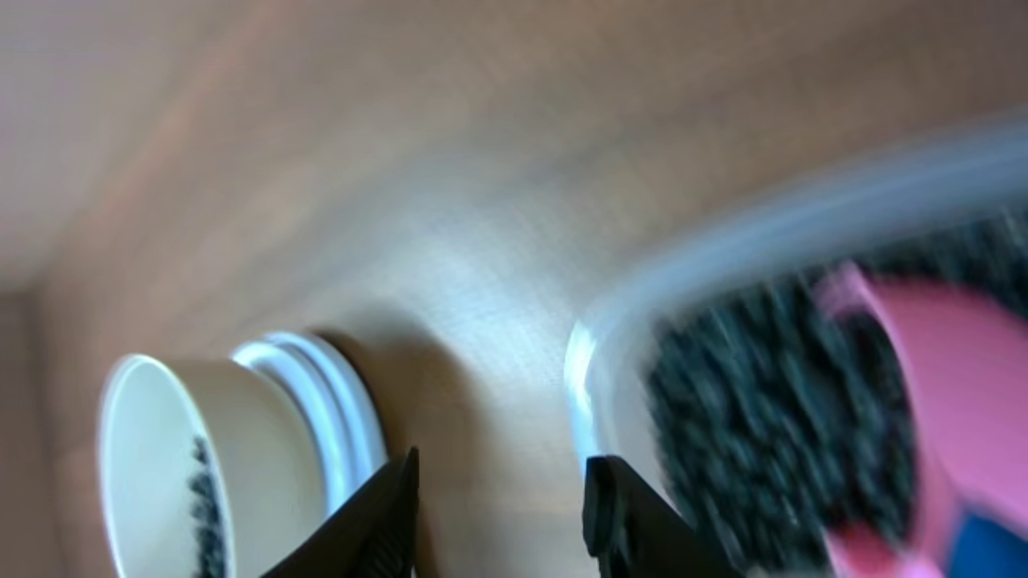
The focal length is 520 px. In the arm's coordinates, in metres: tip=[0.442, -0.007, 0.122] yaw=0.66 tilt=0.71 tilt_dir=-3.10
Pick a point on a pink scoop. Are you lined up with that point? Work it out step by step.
Pink scoop: pixel (958, 337)
Spot straight below the gripper: (668, 386)
Offset right in the image ≈ 0.071 m
Offset up in the image ≈ 0.022 m
Image right, in the arm's axes = (cos(yaw), sin(yaw)) = (cos(0.66), sin(0.66)) = (0.790, 0.613)
Image up, in the arm's axes = (-sin(yaw), cos(yaw)) = (-0.613, 0.790)
Move = offset right × image right + offset up × image up = 0.071 × (0.790, 0.613) + 0.022 × (-0.613, 0.790) = (0.043, 0.061) m
New position = tip + move = (0.442, -0.007) + (0.043, 0.061) = (0.485, 0.054) m
Distance to move = √(0.043² + 0.061²) = 0.075 m
Lined up (within 0.02 m)? 0.075 ≥ 0.02, so no
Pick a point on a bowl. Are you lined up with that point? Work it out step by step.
Bowl: pixel (187, 390)
Spot straight below the gripper: (668, 386)
Offset right in the image ≈ -0.214 m
Offset up in the image ≈ -0.023 m
Image right, in the arm's axes = (cos(yaw), sin(yaw)) = (cos(0.66), sin(0.66)) = (0.790, 0.613)
Image up, in the arm's axes = (-sin(yaw), cos(yaw)) = (-0.613, 0.790)
Move = offset right × image right + offset up × image up = -0.214 × (0.790, 0.613) + (-0.023) × (-0.613, 0.790) = (-0.155, -0.149) m
New position = tip + move = (0.442, -0.007) + (-0.155, -0.149) = (0.287, -0.156) m
Distance to move = √((-0.155)² + (-0.149)²) = 0.215 m
Lined up (within 0.02 m)? 0.215 ≥ 0.02, so no
